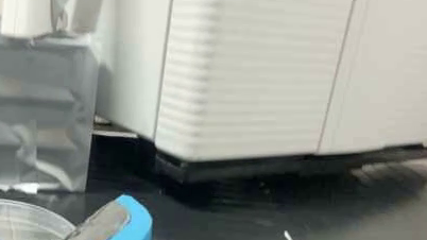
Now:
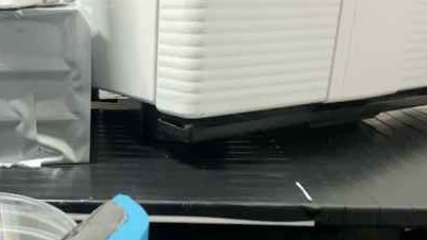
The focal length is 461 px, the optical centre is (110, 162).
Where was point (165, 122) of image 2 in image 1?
[162, 160]
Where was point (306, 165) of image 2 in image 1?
[294, 214]
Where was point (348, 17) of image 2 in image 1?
[344, 76]
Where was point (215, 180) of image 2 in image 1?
[206, 222]
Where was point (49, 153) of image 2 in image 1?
[46, 180]
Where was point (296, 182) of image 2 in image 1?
[285, 232]
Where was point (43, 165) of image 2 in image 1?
[39, 191]
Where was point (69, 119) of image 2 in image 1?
[69, 148]
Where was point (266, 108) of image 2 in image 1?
[259, 155]
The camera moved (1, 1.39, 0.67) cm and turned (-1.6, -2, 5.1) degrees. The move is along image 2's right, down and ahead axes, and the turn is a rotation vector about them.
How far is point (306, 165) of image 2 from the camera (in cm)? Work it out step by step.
Match in image 1: (294, 214)
Lens distortion: small
Without the rotation = (294, 214) rotated by (1.6, 2, -5.1) degrees = (316, 184)
Parallax in y = 184 - 165 = 19 px
Pixels from centre = 184 - 162 = 22 px
Depth = (focal length * move down - pixels from centre * move ahead) / parallax = (461 * 1.39 - 22 * 0.67) / 19 = (640.79 - 14.74) / 19 = 626.05 / 19 = 32.9 cm
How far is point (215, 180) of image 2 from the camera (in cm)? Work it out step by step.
Match in image 1: (206, 222)
Lens distortion: small
Without the rotation = (206, 222) rotated by (1.6, 2, -5.1) degrees = (227, 200)
Parallax in y = 200 - 180 = 20 px
Pixels from centre = 200 - 162 = 38 px
Depth = (focal length * move down - pixels from centre * move ahead) / parallax = (461 * 1.39 - 38 * 0.67) / 20 = (640.79 - 25.46) / 20 = 615.33 / 20 = 30.8 cm
